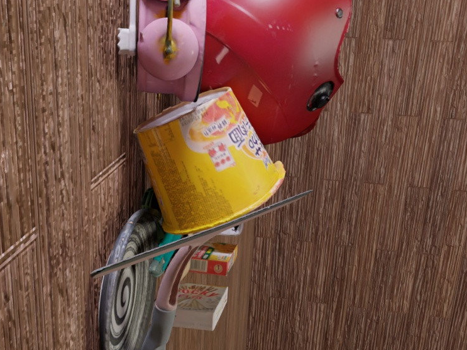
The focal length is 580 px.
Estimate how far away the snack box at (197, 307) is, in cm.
79.9
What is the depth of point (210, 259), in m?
0.981
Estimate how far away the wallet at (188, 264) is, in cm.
86.3
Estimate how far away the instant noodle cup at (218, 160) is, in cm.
59.2
